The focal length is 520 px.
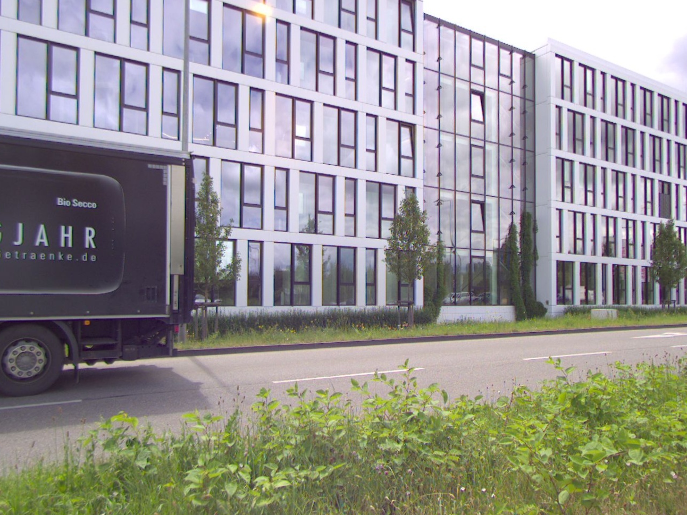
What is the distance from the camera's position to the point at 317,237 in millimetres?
26571

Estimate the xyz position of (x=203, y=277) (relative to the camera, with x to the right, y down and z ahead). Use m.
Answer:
(-2.18, 0.31, 8.11)

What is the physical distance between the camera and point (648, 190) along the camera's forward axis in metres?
44.5

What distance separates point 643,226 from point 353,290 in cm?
2888

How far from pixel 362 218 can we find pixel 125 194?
21203mm

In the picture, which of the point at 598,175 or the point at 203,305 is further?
the point at 598,175

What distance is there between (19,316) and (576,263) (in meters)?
38.0

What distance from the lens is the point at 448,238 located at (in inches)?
1548

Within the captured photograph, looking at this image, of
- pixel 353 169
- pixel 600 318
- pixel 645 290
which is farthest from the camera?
pixel 645 290

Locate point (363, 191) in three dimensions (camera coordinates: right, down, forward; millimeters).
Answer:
(1060, -3389, 28348)

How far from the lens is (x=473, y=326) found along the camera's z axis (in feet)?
51.1

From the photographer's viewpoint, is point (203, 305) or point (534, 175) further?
point (534, 175)

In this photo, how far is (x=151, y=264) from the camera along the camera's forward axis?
304 inches

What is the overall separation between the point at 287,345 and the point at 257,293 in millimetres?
13179

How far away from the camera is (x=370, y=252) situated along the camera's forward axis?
29045 millimetres

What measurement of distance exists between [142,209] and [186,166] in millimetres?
946

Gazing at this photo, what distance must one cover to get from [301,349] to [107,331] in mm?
4501

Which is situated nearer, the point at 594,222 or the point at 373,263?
the point at 373,263

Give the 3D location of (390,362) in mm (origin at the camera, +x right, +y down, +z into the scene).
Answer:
(867, 1861, 9586)

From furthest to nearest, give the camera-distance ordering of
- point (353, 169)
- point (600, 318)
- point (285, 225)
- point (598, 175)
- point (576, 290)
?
point (598, 175), point (576, 290), point (353, 169), point (285, 225), point (600, 318)

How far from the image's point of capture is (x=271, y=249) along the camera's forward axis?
25233 millimetres

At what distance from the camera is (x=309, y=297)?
26.3 m

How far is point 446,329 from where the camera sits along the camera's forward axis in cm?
1503
